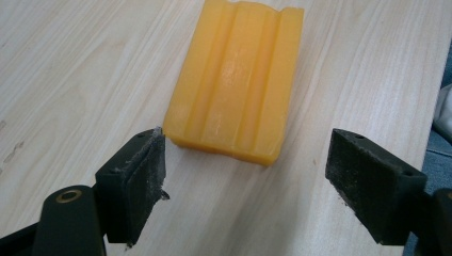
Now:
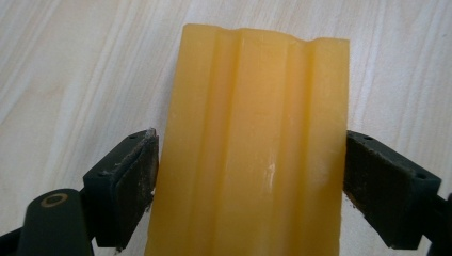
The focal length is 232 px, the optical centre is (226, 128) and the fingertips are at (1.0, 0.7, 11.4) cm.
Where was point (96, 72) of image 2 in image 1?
[147, 34]
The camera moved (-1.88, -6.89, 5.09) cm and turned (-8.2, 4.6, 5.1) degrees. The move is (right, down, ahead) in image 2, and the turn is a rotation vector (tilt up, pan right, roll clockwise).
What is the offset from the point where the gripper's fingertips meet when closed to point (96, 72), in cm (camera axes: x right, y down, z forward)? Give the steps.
Match in image 1: (147, 34)
Lens distortion: small
Corrected for the turn = (147, 34) rotated by (8.2, -4.6, -5.1) degrees = (108, -2)
Shift in y = -2 - 72 = -74 px
Pixels from centre = -2 - 128 = -130 px
Depth = (focal length · move down - pixels from centre · move ahead) / shift = (232 · (-6.89) - (-130) · 5.09) / (-74) = (-1598.48 - (-661.7)) / (-74) = -936.78 / (-74) = 12.7 cm
Right of the camera = (x - centre x) · depth / focal length = (96 - 226) · 12.7 / 232 = -7.1 cm
Down from the camera = (y - centre y) · depth / focal length = (72 - 128) · 12.7 / 232 = -3.1 cm
Offset = (right, down, depth) - fingertips = (-7.1, -3.1, 12.7) - (1.0, 0.7, 11.4) = (-8.1, -3.8, 1.3) cm
If I closed now, would that point be between the fingertips? no
